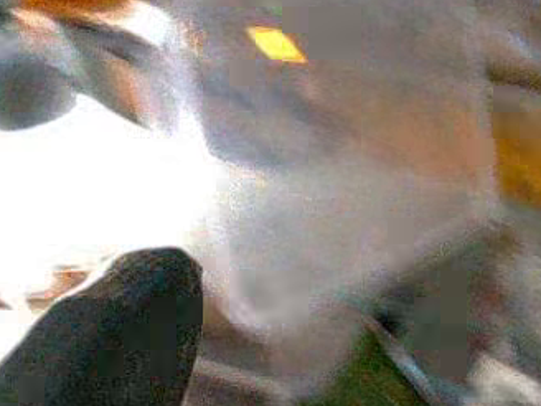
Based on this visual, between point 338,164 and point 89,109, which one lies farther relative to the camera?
point 89,109

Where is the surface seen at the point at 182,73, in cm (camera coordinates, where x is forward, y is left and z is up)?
(21.2, 2.7, 3.9)

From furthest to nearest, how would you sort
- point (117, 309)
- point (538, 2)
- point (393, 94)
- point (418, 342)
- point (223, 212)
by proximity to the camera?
point (418, 342) → point (538, 2) → point (393, 94) → point (223, 212) → point (117, 309)

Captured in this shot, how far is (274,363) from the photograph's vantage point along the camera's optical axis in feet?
1.37

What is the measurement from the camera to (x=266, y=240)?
0.753 feet

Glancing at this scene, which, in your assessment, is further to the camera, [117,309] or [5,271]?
[5,271]

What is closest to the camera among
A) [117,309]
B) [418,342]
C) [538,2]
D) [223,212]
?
[117,309]

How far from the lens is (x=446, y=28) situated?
0.30 m

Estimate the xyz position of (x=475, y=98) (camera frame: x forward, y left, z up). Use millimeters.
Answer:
(315, -99, 51)

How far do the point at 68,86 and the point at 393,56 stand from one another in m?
0.19

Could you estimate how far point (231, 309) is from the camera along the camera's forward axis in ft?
0.74

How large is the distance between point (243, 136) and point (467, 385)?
11.15 inches

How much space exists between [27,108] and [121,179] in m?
0.07

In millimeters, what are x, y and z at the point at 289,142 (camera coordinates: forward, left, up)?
(237, -7, 21)

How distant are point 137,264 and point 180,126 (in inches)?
5.00

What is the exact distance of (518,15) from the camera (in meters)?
0.34

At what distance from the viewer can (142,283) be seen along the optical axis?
86mm

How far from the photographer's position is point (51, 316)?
76mm

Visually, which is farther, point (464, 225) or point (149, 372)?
point (464, 225)

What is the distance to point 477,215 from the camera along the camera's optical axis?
0.31m

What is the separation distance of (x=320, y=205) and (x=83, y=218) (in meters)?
0.21

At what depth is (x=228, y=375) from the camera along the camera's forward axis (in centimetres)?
41.5

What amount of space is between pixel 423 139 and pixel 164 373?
8.73 inches
